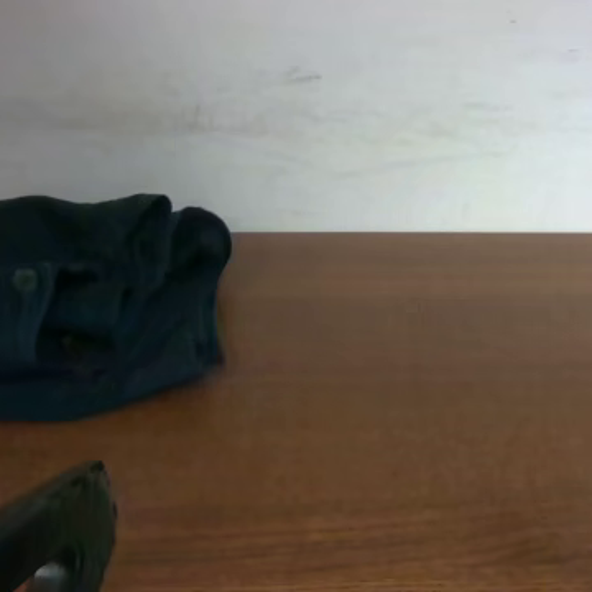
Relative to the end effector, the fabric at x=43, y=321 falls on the left.
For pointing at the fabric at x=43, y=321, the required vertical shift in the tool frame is down.
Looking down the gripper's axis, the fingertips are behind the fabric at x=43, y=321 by 245 millimeters.
